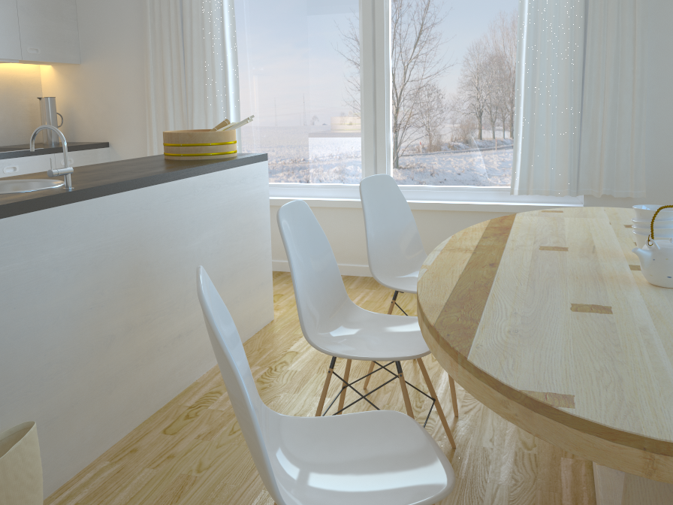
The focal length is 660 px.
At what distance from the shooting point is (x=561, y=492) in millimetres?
2126

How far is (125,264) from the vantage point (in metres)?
2.48

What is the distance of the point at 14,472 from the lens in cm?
185

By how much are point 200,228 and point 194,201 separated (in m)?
0.13

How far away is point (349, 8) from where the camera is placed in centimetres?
443

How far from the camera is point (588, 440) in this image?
105 centimetres

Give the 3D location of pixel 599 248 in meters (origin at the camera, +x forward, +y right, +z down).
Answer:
(2.18, 0.86, -0.01)

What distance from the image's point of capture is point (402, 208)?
9.85 ft

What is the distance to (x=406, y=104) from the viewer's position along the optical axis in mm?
4449

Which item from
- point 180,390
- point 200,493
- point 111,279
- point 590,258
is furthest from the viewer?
point 180,390

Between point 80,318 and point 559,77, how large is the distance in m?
3.05

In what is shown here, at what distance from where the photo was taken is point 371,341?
2195 millimetres

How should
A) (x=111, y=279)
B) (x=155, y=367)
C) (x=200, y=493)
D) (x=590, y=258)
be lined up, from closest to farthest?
(x=590, y=258)
(x=200, y=493)
(x=111, y=279)
(x=155, y=367)

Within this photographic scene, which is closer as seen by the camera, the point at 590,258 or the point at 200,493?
the point at 590,258

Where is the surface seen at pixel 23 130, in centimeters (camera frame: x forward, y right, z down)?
(508, -240, -94)

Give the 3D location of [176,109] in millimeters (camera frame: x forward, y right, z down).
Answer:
(4807, -1166, -1044)

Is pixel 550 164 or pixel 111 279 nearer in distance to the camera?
pixel 111 279

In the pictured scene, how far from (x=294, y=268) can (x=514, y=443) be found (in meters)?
1.06

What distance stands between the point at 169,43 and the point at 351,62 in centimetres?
135

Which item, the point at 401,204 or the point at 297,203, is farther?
the point at 401,204

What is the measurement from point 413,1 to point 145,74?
2.03m

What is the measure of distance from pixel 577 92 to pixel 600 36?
0.35 meters

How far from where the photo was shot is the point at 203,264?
3038mm
